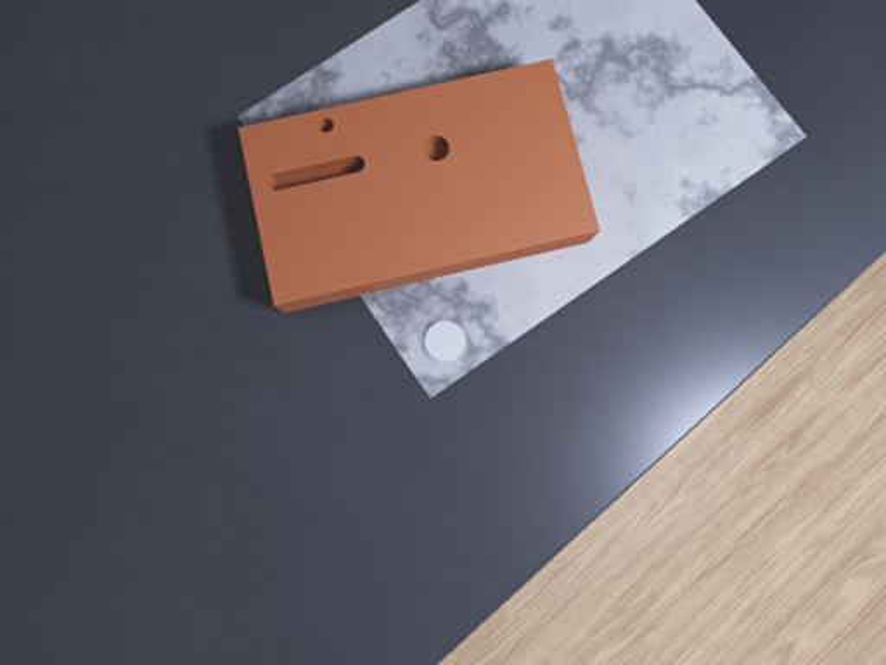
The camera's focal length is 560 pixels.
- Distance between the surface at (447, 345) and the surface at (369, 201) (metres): 0.090
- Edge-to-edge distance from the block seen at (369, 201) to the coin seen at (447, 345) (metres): 0.026
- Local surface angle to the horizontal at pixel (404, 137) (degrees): 0
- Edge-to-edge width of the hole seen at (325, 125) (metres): 0.009
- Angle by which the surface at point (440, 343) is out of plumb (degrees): 90
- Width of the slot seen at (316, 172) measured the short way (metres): 0.010
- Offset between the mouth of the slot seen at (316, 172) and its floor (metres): 0.011
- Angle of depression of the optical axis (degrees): 83
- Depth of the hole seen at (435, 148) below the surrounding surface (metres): 0.009
